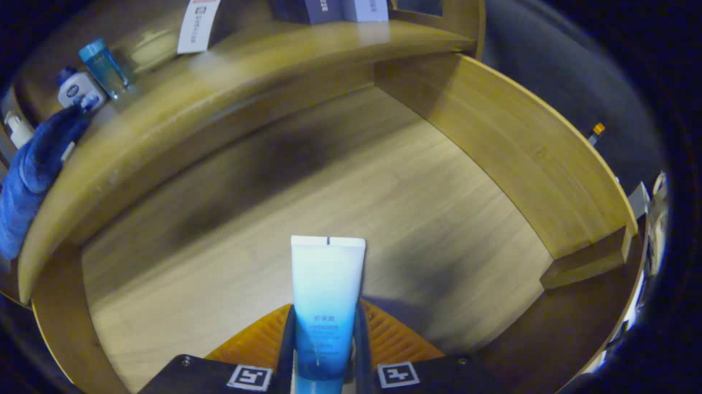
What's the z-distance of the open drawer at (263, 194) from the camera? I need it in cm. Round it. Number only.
20
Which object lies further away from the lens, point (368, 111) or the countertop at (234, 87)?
point (368, 111)
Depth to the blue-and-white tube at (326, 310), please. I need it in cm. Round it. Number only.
12
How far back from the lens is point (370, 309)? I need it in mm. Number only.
124
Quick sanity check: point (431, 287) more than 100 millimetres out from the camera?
Yes.
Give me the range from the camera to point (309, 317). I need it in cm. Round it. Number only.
12
